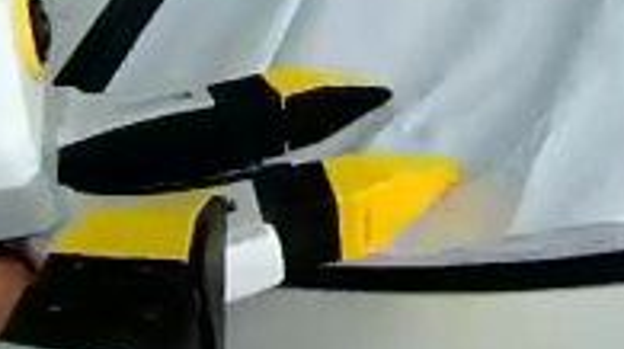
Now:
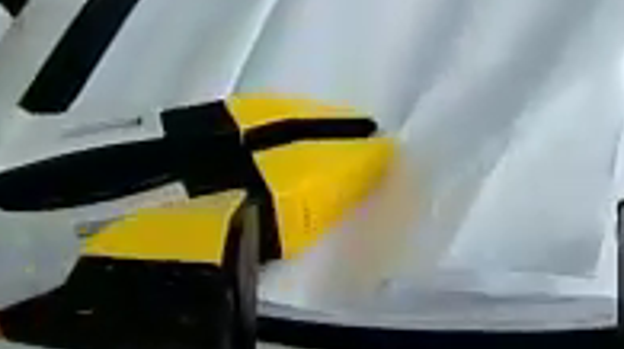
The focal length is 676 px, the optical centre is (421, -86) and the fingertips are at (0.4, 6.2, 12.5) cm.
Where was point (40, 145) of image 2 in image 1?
[99, 119]
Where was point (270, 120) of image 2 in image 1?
[307, 88]
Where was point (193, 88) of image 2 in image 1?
[227, 71]
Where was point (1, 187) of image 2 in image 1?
[70, 157]
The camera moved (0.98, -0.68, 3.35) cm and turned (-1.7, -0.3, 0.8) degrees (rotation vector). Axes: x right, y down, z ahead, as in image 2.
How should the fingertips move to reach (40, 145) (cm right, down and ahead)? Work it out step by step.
Match in image 1: (99, 119)
Lens distortion: too large to triangulate
Depth by eye ≈ 17.1 cm
Right of the camera ≈ -11.5 cm
Down from the camera ≈ 6.9 cm
Offset = (right, down, depth) - fingertips = (-11.5, 6.9, 17.1) - (0.4, 6.2, 12.5) = (-11.9, 0.7, 4.6) cm
Would closing now pinch that exact spot? no
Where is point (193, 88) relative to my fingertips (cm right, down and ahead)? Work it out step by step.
Match in image 1: (227, 71)
Lens distortion: too large to triangulate
Depth by eye ≈ 30.3 cm
Right of the camera ≈ -10.9 cm
Down from the camera ≈ 8.3 cm
Offset = (right, down, depth) - fingertips = (-10.9, 8.3, 30.3) - (0.4, 6.2, 12.5) = (-11.3, 2.1, 17.8) cm
Would closing now pinch that exact spot? no
